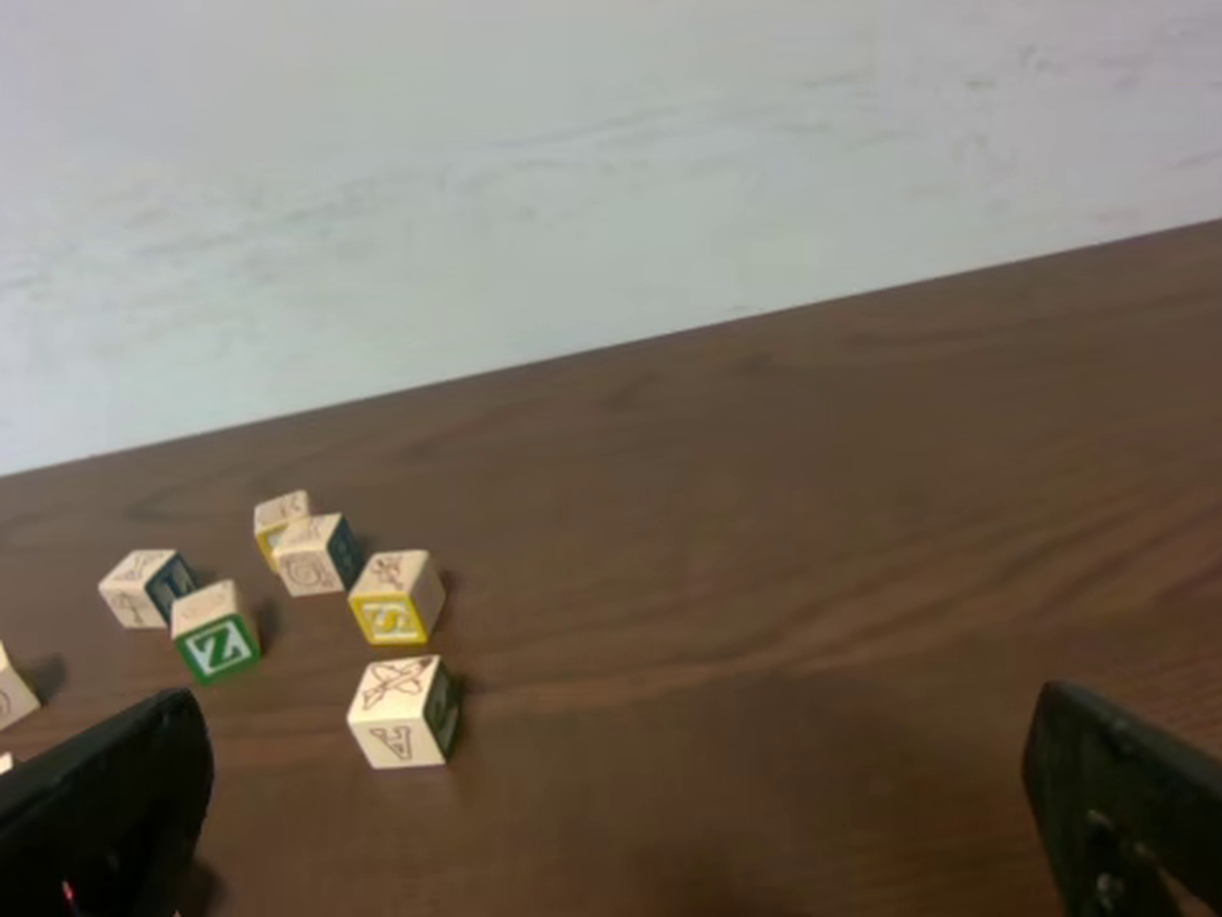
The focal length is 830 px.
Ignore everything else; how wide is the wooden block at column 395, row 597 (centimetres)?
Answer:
Approx. 4.2 cm
